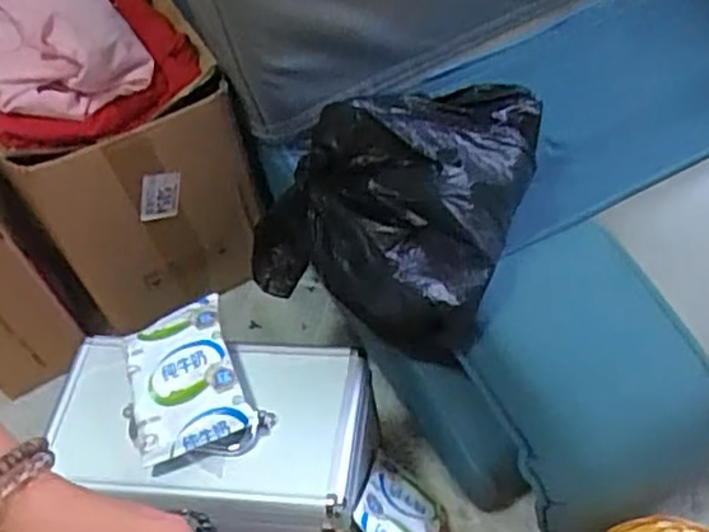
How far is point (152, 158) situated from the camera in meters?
0.833

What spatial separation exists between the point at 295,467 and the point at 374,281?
17.7 centimetres

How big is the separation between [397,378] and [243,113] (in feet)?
1.062

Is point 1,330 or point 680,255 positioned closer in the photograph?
point 680,255

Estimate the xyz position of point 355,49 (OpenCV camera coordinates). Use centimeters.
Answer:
(0.2, -22.7, 82.9)

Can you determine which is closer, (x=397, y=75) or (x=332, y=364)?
(x=332, y=364)

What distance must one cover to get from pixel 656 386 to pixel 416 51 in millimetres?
429

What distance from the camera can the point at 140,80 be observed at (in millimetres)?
818

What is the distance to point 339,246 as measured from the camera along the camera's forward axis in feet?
2.354

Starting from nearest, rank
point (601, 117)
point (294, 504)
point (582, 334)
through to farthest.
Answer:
point (294, 504)
point (582, 334)
point (601, 117)

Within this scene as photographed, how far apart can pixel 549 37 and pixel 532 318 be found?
1.367 feet

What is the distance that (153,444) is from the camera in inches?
26.25

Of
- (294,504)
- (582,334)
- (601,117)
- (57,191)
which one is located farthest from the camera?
(601,117)

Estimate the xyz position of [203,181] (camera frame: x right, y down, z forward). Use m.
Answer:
(-0.168, -0.094, 0.889)

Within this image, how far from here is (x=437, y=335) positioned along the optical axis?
0.719 metres

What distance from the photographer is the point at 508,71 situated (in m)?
0.927

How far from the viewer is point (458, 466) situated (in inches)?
32.05

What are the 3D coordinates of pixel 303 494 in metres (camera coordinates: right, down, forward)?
(-0.041, 0.185, 0.642)

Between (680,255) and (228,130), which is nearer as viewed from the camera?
(680,255)

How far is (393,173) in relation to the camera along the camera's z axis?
0.687 meters

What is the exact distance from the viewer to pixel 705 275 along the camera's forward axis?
2.511 feet

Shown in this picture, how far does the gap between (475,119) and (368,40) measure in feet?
0.523

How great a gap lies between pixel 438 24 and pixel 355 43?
0.326ft
